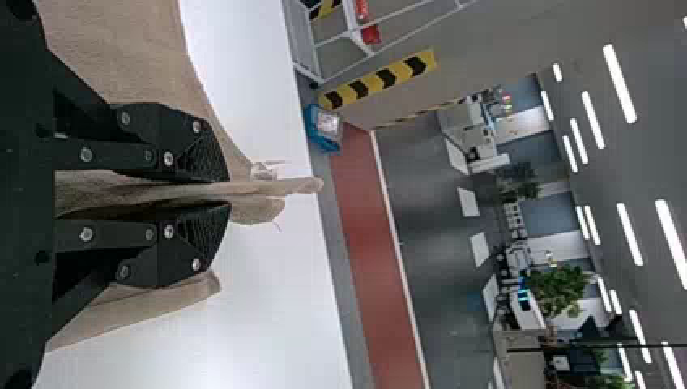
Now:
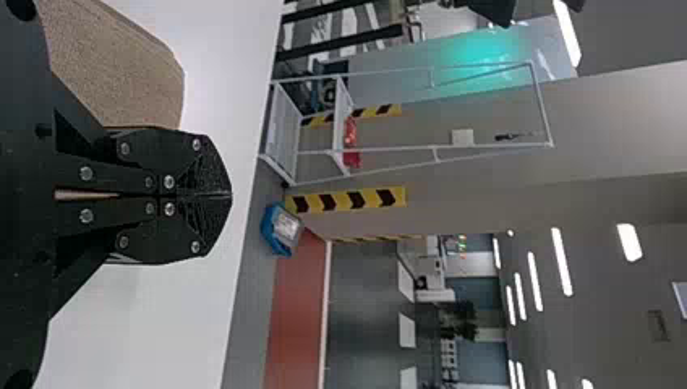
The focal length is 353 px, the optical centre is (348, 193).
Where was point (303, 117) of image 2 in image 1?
[310, 9]
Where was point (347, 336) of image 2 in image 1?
[412, 214]
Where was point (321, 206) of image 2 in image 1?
[354, 95]
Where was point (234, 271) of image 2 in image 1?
[296, 109]
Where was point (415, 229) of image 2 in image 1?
[453, 91]
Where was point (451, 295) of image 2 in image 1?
[505, 159]
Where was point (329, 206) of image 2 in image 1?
[362, 92]
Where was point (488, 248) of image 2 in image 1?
[537, 103]
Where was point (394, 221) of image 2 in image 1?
[431, 88]
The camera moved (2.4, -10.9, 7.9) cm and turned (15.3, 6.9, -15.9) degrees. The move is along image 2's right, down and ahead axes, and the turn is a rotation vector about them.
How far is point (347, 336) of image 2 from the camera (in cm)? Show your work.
Same point in image 1: (412, 214)
Lens distortion: small
Without the rotation = (412, 214) rotated by (-15.3, -6.9, 15.9) degrees = (350, 322)
Parallax in y = 322 - 336 = -14 px
Pixels from centre = 322 - 193 = 129 px
Depth = (focal length * move down - pixels from centre * move ahead) / parallax = (353 * (-10.9) - 129 * 7.9) / (-14) = (-3847.7 - 1019.1) / (-14) = -4866.8 / (-14) = 347.6 cm
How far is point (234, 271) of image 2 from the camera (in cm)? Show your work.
Same point in image 1: (296, 109)
Lens distortion: small
Without the rotation = (296, 109) rotated by (-15.3, -6.9, 15.9) degrees = (266, 186)
Parallax in y = 186 - 271 = -85 px
Pixels from centre = 186 - 193 = -7 px
Depth = (focal length * move down - pixels from centre * move ahead) / parallax = (353 * (-10.9) - (-7) * 7.9) / (-85) = (-3847.7 - (-55.3)) / (-85) = -3792.4 / (-85) = 44.6 cm
